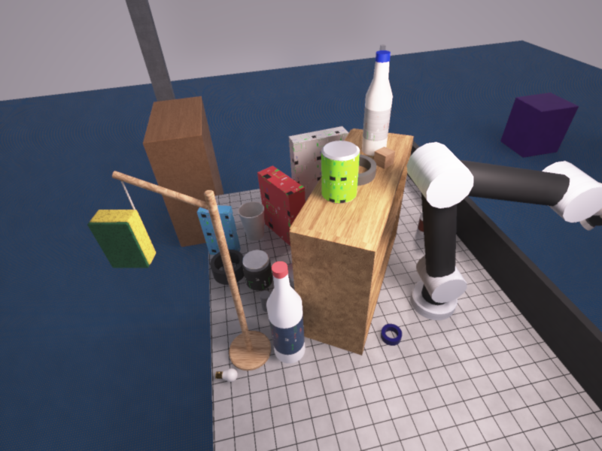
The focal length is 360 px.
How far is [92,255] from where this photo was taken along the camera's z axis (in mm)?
2340

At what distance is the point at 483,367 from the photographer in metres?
0.83

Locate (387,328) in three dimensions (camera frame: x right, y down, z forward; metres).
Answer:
(0.218, 0.262, 0.900)

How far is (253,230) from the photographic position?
1155 millimetres

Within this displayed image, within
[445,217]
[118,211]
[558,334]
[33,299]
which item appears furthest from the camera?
[33,299]

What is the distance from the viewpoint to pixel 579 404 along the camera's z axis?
757 millimetres

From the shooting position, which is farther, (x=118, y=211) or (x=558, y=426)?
(x=558, y=426)

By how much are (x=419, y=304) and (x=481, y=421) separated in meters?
0.28

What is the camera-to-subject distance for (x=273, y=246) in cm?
116.6

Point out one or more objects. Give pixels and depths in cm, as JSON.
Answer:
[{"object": "bottle", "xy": [378, 107], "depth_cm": 80.0}, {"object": "bulb", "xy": [227, 375], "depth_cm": 81.4}, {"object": "block", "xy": [384, 157], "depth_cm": 81.6}, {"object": "box", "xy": [280, 201], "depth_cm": 107.4}]

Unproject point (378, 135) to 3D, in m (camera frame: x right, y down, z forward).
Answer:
(0.185, -0.213, 0.845)

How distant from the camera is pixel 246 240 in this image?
119.6cm

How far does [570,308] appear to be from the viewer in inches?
30.78

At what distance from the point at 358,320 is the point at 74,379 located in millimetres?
1600

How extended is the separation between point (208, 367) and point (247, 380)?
3.245 feet

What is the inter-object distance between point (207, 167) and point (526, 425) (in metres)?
1.79

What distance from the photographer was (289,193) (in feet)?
3.35

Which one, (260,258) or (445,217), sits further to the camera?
(260,258)
